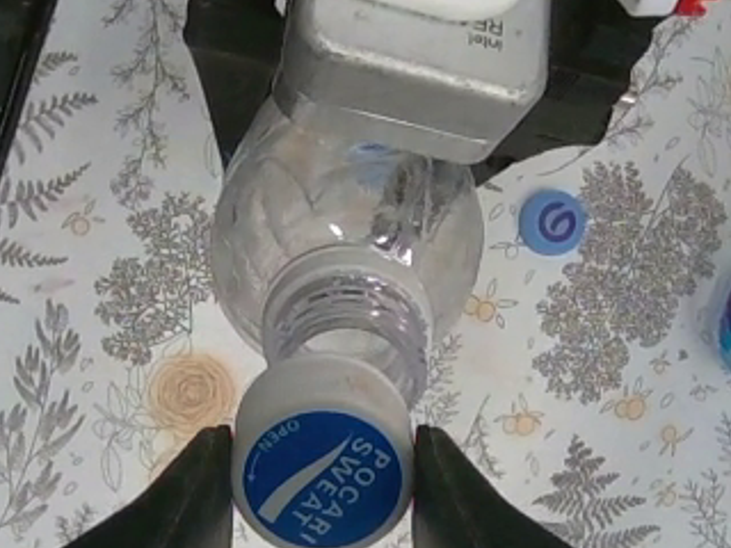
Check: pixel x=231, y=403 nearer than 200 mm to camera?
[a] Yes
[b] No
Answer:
b
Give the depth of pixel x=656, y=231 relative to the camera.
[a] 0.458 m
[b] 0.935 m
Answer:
a
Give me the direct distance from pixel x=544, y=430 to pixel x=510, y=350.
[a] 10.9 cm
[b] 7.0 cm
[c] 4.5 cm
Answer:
c
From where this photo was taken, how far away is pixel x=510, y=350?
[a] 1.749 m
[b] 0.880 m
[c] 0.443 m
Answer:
c
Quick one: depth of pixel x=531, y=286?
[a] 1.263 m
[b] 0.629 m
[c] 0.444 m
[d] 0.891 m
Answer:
c
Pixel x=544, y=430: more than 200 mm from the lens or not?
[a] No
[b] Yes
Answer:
b
